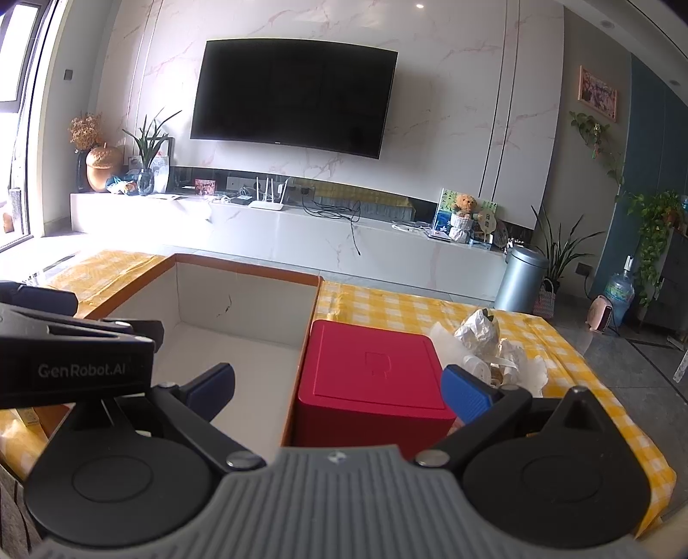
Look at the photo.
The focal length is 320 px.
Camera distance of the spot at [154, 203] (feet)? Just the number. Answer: 5.6
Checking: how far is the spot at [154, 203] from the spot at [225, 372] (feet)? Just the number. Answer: 6.6
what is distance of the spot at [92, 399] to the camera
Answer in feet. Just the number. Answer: 0.3
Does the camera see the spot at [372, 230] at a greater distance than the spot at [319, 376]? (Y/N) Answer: Y.
